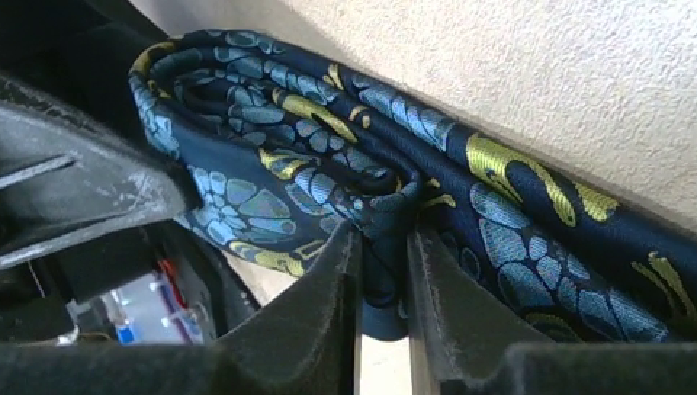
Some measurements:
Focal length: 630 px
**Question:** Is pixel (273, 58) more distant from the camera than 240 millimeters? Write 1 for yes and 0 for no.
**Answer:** 0

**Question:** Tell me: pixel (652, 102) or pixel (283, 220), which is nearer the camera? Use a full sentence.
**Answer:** Of pixel (652, 102) and pixel (283, 220), the camera is closer to pixel (652, 102).

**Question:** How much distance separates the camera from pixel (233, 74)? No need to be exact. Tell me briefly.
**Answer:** The image puts pixel (233, 74) at a depth of 181 millimeters.

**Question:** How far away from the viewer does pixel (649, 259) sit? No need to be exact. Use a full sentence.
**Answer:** From the viewpoint of this photo, pixel (649, 259) is 95 millimeters away.

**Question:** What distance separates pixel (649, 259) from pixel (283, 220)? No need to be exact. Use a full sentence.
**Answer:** A string stretched from pixel (649, 259) to pixel (283, 220) would measure 87 millimeters.

